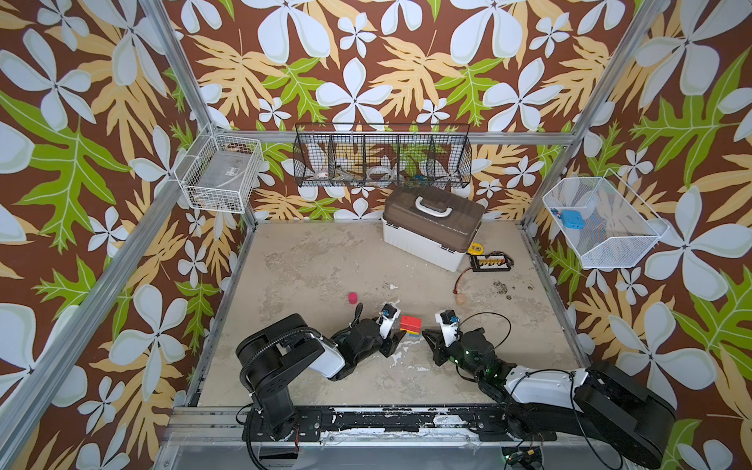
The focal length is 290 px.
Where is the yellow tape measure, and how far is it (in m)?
(476, 248), 1.112 m
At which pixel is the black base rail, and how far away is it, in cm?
(488, 423), 76.0 cm
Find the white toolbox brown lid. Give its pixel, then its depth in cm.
(435, 226), 96.4 cm
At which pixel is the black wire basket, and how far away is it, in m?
(332, 154), 0.985 m
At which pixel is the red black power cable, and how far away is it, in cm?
(454, 291), 101.2 cm
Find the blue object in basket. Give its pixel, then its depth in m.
(572, 219), 0.872 m
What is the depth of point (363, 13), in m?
0.706
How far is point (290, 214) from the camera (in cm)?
123.9
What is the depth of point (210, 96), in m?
0.862
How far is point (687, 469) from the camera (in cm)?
60.7
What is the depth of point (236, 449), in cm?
72.2
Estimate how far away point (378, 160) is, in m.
1.003
